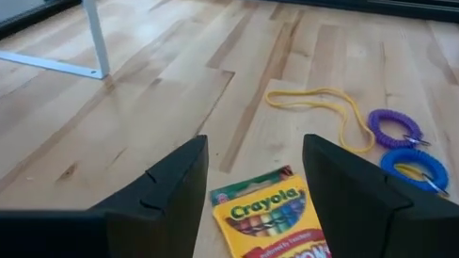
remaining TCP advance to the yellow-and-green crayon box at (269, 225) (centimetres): 6.5
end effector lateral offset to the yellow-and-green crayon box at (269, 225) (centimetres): right by 1.7
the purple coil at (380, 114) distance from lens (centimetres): 30.3
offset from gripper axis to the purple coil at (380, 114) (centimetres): right by 14.0 and down by 6.9
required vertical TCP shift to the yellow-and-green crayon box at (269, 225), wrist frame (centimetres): down by 9.8
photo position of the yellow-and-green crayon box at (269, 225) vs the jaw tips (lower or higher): lower
